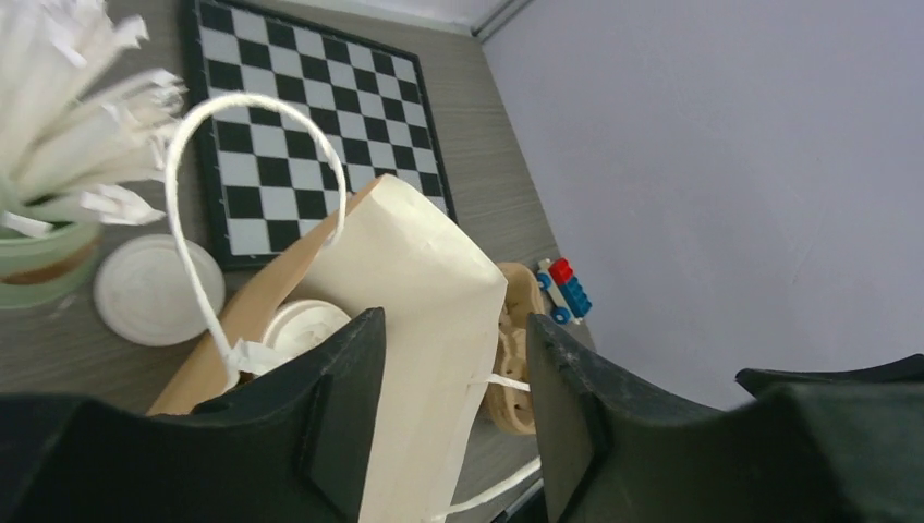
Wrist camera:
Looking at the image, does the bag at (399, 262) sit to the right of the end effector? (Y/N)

N

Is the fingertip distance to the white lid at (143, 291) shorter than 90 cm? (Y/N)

Y

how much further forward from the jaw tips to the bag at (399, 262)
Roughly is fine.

roughly 13 cm

